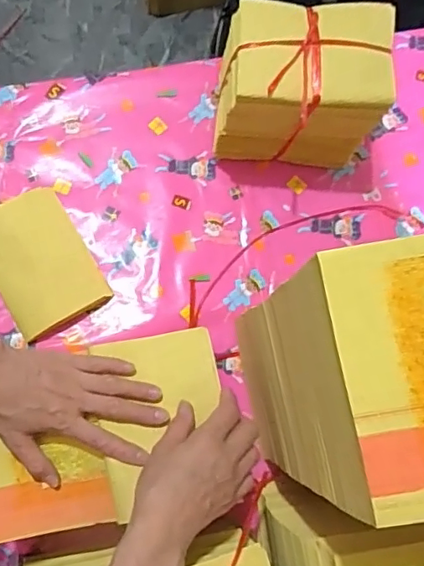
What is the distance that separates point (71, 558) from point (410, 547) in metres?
0.312

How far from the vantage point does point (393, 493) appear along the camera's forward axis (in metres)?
0.320

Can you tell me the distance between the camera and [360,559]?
0.429m

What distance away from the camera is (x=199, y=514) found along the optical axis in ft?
1.336

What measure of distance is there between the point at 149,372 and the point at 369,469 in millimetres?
232

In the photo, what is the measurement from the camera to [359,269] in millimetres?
339

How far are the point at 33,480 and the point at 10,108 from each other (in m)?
0.469

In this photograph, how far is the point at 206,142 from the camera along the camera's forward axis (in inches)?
27.25

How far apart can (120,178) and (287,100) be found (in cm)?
22.1

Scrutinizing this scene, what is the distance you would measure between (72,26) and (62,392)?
1382mm

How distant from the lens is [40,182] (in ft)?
2.120

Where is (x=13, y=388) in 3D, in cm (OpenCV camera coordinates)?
(-17.1, 9.1, 43.4)

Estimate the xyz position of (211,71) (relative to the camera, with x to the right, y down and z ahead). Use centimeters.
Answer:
(-0.7, -27.1, 71.0)

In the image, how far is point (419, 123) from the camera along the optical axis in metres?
0.747

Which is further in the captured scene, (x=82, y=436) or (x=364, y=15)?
(x=364, y=15)

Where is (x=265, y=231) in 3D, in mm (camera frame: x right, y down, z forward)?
(59, -61, 681)

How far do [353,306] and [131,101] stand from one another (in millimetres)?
471

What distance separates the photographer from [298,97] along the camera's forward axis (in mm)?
576

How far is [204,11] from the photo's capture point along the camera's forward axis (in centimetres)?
154.7
